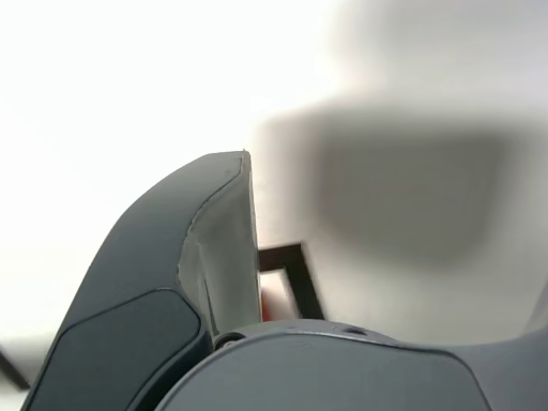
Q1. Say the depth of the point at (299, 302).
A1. 265 mm

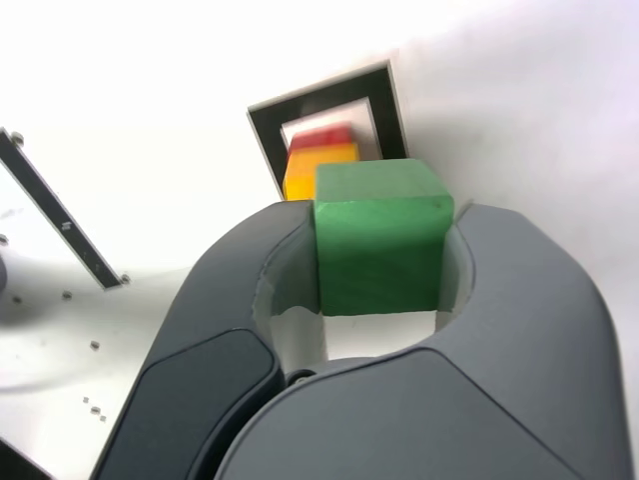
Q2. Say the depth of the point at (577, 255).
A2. 318 mm

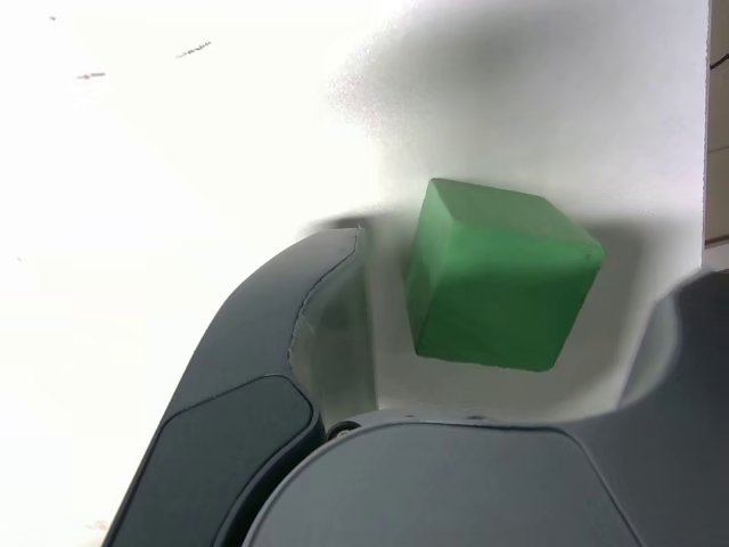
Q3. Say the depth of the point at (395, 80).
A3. 125 mm

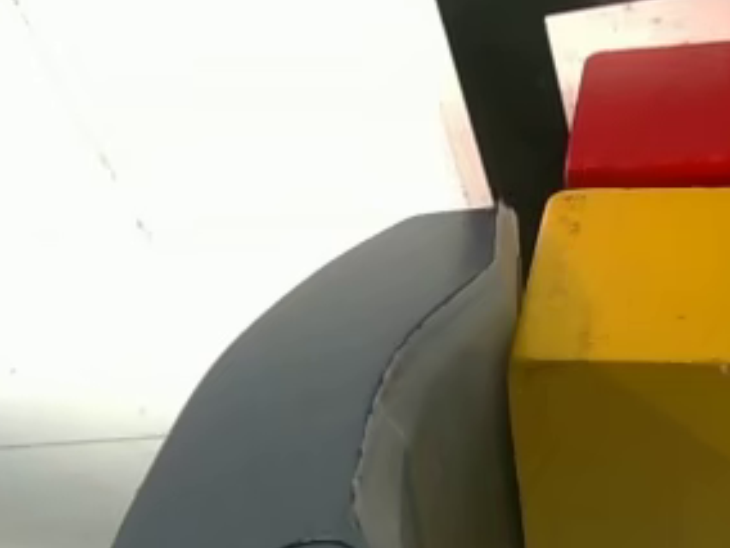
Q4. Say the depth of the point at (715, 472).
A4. 106 mm

